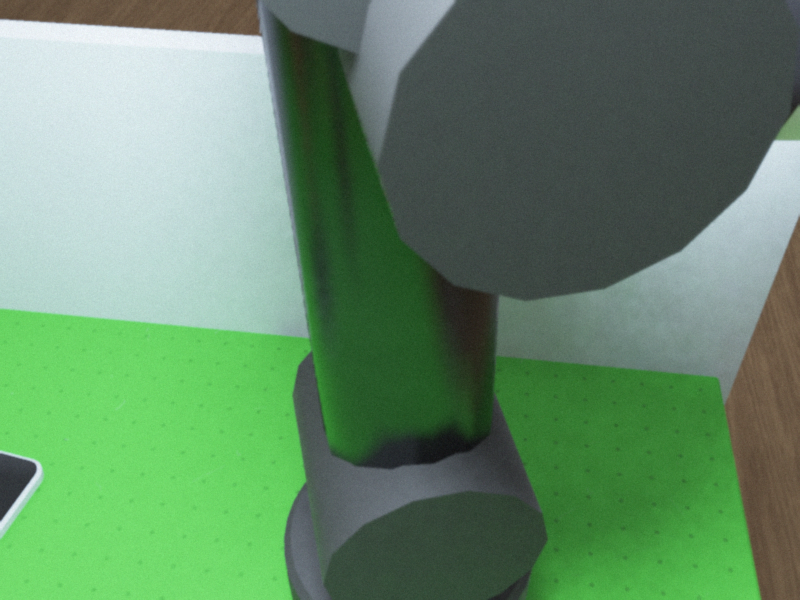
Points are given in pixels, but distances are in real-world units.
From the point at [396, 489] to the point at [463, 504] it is three centimetres.
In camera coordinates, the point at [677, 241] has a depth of twenty-three centimetres.
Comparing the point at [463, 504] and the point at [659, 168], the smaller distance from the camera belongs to the point at [659, 168].
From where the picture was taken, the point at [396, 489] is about thirty-five centimetres away.
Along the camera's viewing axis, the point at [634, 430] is fifty-five centimetres out.
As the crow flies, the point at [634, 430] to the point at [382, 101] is forty-one centimetres.
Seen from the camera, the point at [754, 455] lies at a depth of one hundred sixty-five centimetres.
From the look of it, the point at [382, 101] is nineteen centimetres from the camera.
